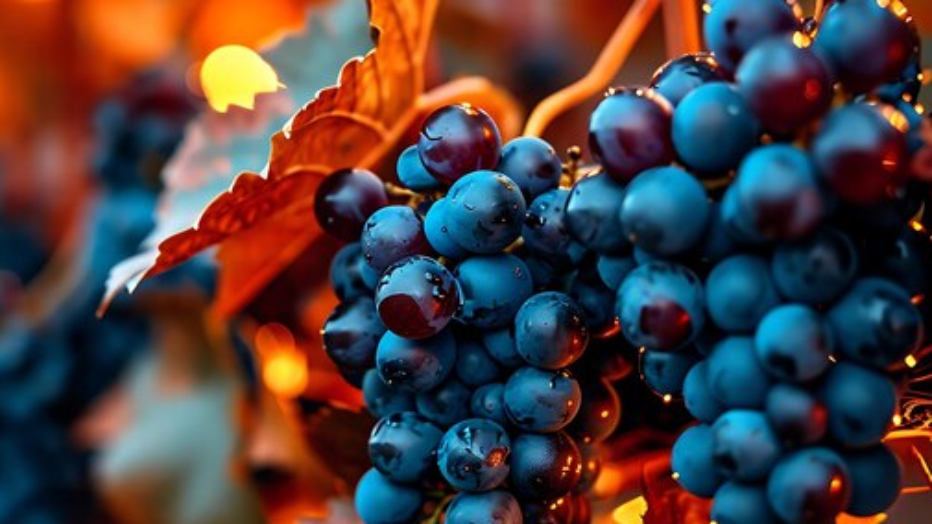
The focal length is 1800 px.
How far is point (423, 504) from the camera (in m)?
0.276
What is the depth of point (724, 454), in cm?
24.2
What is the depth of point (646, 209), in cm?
24.1
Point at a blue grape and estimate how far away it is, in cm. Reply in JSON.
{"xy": [866, 41], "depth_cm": 23.9}
